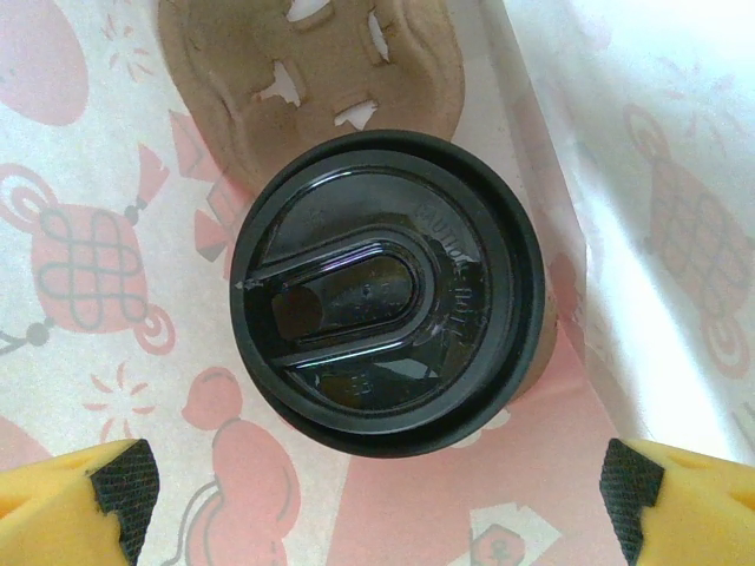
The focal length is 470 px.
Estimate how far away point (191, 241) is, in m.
0.164
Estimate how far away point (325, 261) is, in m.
0.124
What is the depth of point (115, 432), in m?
0.116
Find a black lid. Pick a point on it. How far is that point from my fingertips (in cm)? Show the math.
Where the fingertips would meet: pixel (380, 463), depth ~ 9.3 cm
Black lid: pixel (389, 283), depth ~ 12.3 cm
Forward = object depth - fingertip depth = 12.3 - 9.3 = 3.0 cm
Right of the fingertips ~ 0.3 cm
Down from the fingertips ~ -3.6 cm
Total distance = sqrt(forward**2 + right**2 + down**2) = sqrt(3.0**2 + 0.3**2 + (-3.6)**2) = 4.7 cm
